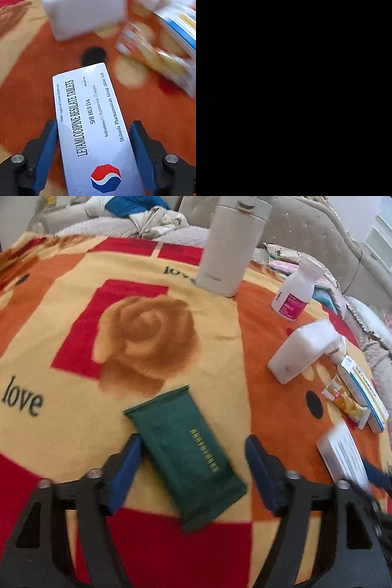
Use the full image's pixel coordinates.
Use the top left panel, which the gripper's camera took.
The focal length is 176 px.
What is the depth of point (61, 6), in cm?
16.1
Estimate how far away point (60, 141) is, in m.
0.107
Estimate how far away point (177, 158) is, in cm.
7.2
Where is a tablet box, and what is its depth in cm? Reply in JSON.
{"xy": [97, 140], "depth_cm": 10.3}
